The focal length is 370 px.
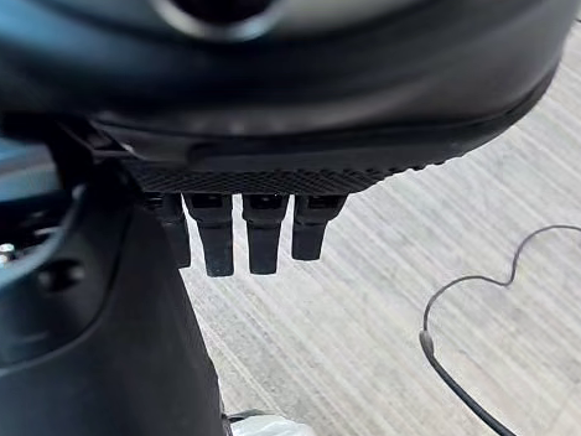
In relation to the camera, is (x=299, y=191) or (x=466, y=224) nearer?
(x=299, y=191)

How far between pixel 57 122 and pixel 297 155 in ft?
0.128

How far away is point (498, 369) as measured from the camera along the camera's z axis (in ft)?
2.131

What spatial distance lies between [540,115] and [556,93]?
81 millimetres

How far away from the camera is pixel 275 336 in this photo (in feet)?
2.050

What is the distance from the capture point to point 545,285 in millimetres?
718

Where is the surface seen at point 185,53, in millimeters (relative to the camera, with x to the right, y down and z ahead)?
(-13, -20, 44)

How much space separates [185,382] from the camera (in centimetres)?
6.2

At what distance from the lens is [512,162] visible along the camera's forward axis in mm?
802

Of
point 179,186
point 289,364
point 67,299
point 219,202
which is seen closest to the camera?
point 67,299

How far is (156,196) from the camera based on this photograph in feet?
0.334

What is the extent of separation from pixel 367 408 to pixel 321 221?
0.544 m

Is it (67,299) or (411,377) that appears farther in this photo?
(411,377)

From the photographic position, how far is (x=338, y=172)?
0.082 m

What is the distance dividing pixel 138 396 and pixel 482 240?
778 mm

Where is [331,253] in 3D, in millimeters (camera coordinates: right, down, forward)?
(73, 65, 686)

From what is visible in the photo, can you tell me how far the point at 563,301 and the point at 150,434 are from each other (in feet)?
2.748

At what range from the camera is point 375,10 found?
0.048 meters

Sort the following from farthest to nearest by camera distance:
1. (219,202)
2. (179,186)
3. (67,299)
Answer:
(219,202) → (179,186) → (67,299)

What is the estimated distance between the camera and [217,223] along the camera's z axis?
0.416 ft

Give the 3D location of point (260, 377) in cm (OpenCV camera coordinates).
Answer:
(-4.9, 25.8, 60.0)

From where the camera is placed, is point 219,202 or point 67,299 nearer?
point 67,299

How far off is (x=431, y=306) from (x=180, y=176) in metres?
0.686
